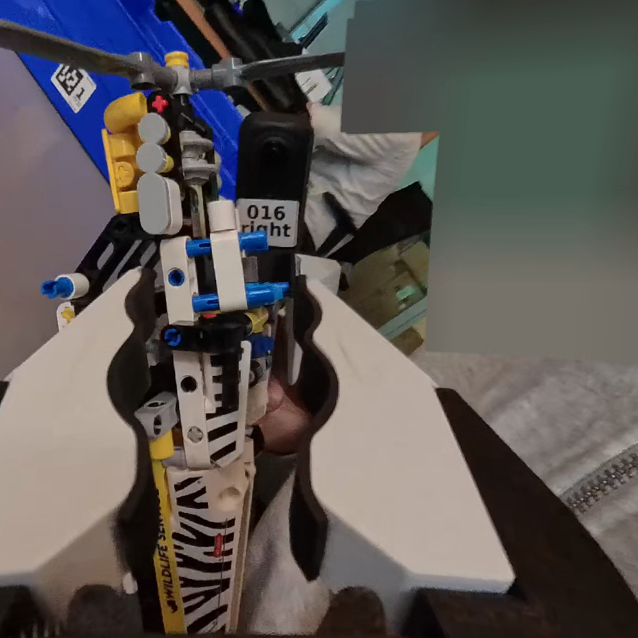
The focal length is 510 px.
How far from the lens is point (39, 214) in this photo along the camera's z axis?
29.7cm

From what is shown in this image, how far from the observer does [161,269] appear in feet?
0.49

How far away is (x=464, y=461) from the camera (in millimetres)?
83

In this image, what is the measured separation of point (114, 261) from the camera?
0.15 m

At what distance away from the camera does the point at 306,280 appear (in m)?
0.14

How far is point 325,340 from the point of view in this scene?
0.11 meters

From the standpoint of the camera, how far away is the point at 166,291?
5.70 inches

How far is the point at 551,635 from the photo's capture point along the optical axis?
0.06 m

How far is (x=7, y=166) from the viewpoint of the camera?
298mm
